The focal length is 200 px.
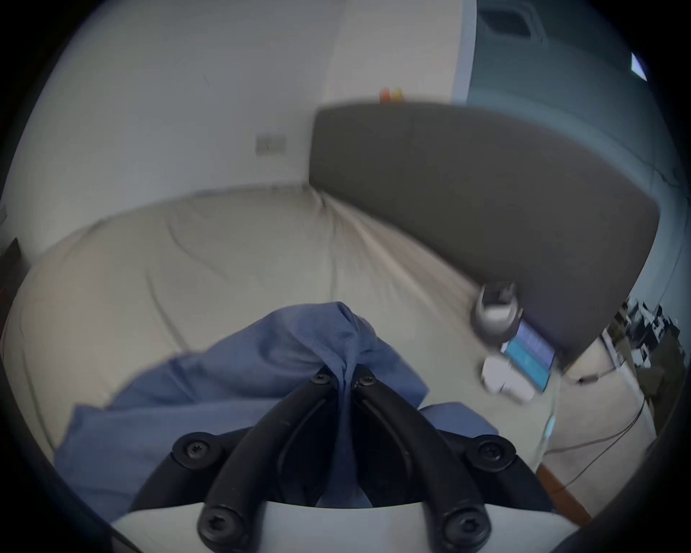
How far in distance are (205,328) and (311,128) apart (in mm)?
1177

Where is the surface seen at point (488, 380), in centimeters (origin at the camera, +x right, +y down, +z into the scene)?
(23.4, 17.0, 25.7)

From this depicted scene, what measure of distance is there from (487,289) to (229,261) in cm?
61.7

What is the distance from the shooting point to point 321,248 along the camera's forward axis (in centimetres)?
52.8

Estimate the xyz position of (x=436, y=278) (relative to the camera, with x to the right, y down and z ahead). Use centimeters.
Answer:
(23.2, 0.2, 49.3)

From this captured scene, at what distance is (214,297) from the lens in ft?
1.086

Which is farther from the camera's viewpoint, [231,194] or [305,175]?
[305,175]

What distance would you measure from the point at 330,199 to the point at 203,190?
2.263 ft

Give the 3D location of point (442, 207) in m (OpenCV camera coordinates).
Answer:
(0.270, -0.196, 0.510)

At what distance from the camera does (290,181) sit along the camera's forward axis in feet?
3.681

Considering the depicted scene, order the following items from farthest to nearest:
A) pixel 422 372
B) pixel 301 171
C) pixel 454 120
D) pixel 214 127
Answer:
1. pixel 301 171
2. pixel 214 127
3. pixel 454 120
4. pixel 422 372

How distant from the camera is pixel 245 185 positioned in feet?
3.206

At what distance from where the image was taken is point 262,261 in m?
0.445

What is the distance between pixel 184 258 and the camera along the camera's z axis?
0.403m

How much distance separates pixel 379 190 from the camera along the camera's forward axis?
2.272 feet

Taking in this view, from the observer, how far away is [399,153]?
0.566m

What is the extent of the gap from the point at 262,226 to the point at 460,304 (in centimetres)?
58.8

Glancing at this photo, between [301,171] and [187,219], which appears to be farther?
[301,171]

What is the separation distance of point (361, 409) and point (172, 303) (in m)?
0.397

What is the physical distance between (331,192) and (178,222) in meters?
0.692

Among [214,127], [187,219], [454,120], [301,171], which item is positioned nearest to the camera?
[454,120]

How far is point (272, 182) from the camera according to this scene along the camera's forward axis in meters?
1.065

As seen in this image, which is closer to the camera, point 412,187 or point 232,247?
point 232,247
